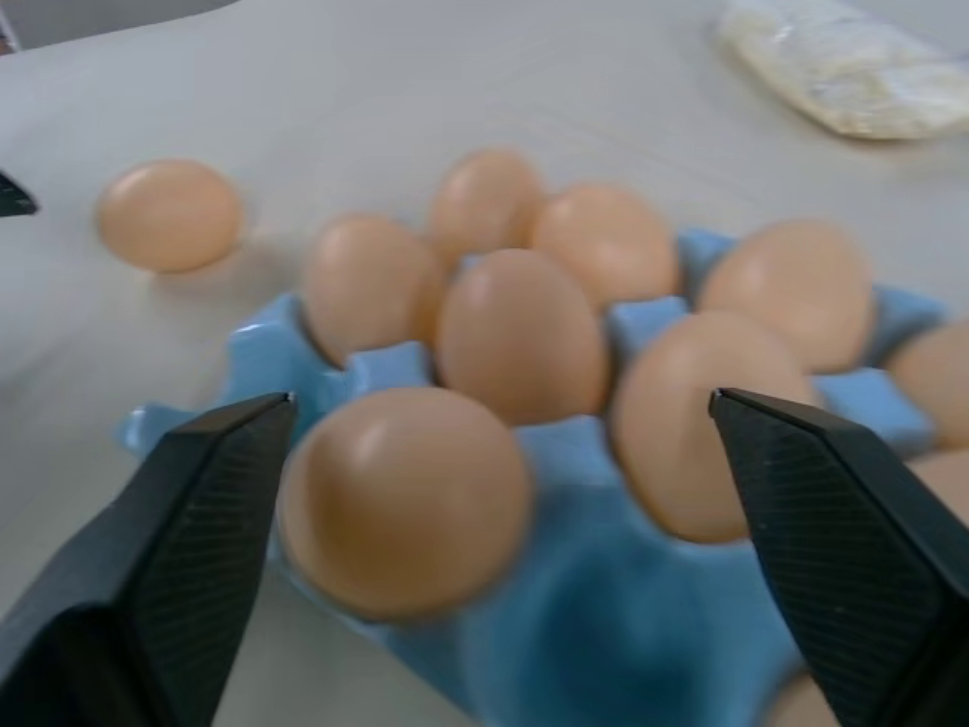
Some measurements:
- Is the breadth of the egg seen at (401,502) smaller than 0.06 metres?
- yes
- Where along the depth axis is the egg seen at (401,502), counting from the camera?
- Roughly 4 inches.
